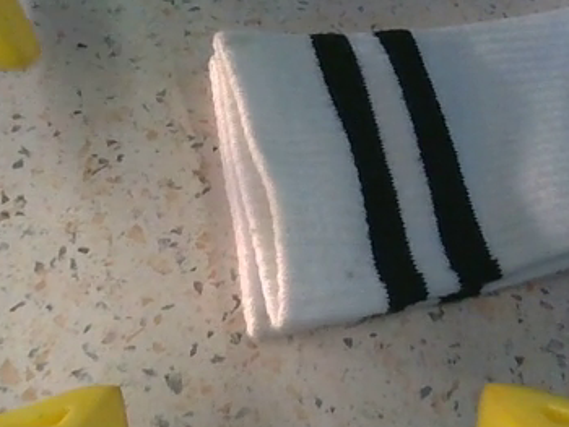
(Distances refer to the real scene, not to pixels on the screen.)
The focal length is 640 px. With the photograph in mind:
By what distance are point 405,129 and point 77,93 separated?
0.268 feet

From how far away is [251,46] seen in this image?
0.503ft

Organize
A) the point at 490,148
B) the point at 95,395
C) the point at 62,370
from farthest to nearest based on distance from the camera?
the point at 490,148
the point at 62,370
the point at 95,395

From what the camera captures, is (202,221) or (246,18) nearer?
(202,221)

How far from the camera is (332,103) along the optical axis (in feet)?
0.49

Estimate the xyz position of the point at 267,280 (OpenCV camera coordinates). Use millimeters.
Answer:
(-3, 13, 129)

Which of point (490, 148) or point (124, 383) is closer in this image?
point (124, 383)

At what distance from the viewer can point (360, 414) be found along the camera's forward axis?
0.436 ft

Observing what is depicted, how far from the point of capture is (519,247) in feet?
0.49

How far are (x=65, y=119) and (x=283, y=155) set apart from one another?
0.06 meters

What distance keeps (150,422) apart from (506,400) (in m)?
0.07

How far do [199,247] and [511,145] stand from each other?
0.278ft

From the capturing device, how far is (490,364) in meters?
0.14

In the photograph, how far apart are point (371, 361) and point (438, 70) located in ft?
0.26

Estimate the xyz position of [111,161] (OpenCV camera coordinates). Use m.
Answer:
(-0.041, -0.012, 0.151)

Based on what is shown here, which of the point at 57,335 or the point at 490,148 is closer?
the point at 57,335

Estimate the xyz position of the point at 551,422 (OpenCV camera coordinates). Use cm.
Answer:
(3.2, 2.5, 7.7)

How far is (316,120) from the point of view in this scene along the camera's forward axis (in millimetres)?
147

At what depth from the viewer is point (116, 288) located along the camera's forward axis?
138 mm

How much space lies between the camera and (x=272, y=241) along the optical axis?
5.22 inches

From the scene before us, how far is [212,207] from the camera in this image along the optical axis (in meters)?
0.15

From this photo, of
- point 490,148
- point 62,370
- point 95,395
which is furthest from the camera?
point 490,148

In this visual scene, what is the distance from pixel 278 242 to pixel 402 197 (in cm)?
3.3
